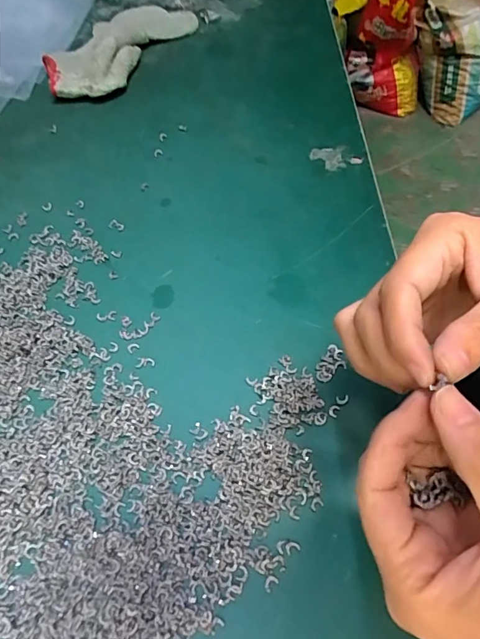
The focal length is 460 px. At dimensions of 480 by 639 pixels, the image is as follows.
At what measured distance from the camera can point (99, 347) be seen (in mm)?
314

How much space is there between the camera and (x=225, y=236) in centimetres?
37.0

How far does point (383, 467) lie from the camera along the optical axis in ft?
0.535

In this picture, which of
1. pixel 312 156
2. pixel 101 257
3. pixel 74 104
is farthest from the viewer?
pixel 74 104

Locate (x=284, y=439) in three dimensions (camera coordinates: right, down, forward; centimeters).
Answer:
(2.7, 7.2, 27.4)

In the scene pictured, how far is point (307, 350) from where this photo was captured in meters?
0.307

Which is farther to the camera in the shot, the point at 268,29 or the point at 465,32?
the point at 465,32

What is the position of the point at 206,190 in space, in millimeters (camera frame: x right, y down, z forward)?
(-30, -113, 402)

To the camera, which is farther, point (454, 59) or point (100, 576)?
point (454, 59)

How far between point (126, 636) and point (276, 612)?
7.5 cm

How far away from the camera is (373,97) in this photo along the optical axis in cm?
174.2

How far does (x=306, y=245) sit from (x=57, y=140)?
10.58 inches

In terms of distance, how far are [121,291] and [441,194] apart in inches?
57.25

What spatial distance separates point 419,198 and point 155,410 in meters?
1.422

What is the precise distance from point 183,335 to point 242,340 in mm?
42

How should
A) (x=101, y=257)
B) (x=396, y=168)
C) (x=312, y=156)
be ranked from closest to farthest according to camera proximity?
(x=101, y=257) → (x=312, y=156) → (x=396, y=168)

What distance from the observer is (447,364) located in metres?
0.159

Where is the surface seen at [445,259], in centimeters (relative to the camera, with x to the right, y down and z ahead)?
(8.1, -2.4, 18.1)

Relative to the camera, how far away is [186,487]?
0.261m

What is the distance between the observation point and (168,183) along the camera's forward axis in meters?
0.403

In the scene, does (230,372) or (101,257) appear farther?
(101,257)

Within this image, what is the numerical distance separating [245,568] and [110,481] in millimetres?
90

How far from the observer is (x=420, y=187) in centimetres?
151.5
